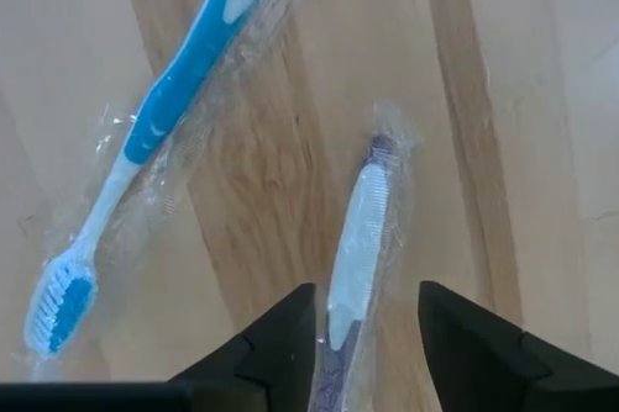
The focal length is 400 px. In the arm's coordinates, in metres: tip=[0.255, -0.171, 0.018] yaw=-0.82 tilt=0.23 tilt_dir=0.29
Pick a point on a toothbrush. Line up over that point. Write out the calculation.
Toothbrush: pixel (355, 269)
Going straight down, the gripper lands at: (358, 272)
Error right in the image ≈ -0.001 m
Error up in the image ≈ 0.001 m
Image right, in the arm's axes = (cos(yaw), sin(yaw)) = (cos(-0.82), sin(-0.82)) = (0.682, -0.731)
Image up, in the arm's axes = (-sin(yaw), cos(yaw)) = (0.731, 0.682)
Move = error right × image right + error up × image up = -0.001 × (0.682, -0.731) + 0.001 × (0.731, 0.682) = (0.000, 0.001) m
Goal = tip + move = (0.255, -0.171) + (0.000, 0.001) = (0.255, -0.170) m
Length of the move = √(0.000² + 0.001²) = 0.001 m
Lined up already (within 0.02 m)? 0.001 < 0.02, so yes
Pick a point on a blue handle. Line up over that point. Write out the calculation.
Blue handle: pixel (172, 94)
Going straight down, the gripper lands at: (358, 272)
Error right in the image ≈ -0.056 m
Error up in the image ≈ 0.055 m
Image right, in the arm's axes = (cos(yaw), sin(yaw)) = (cos(-0.82), sin(-0.82)) = (0.682, -0.731)
Image up, in the arm's axes = (-sin(yaw), cos(yaw)) = (0.731, 0.682)
Move = error right × image right + error up × image up = -0.056 × (0.682, -0.731) + 0.055 × (0.731, 0.682) = (0.002, 0.078) m
Goal = tip + move = (0.255, -0.171) + (0.002, 0.078) = (0.257, -0.093) m
Length of the move = √(0.002² + 0.078²) = 0.078 m
Lined up already (within 0.02 m)? 0.078 ≥ 0.02, so no
